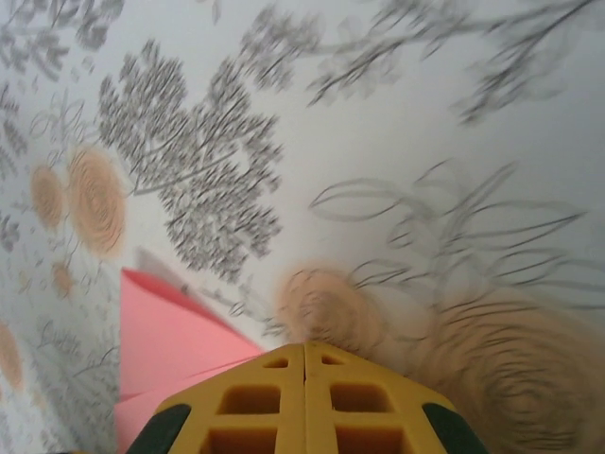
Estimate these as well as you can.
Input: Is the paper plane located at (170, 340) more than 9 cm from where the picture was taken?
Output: Yes
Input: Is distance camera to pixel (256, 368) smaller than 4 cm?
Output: No
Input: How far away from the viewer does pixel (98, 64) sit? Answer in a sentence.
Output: The camera's distance to pixel (98, 64) comes out to 12.6 cm.
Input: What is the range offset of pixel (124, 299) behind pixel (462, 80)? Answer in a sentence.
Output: Taking pixel (462, 80) as the reference, pixel (124, 299) is farther away by 6.8 cm.
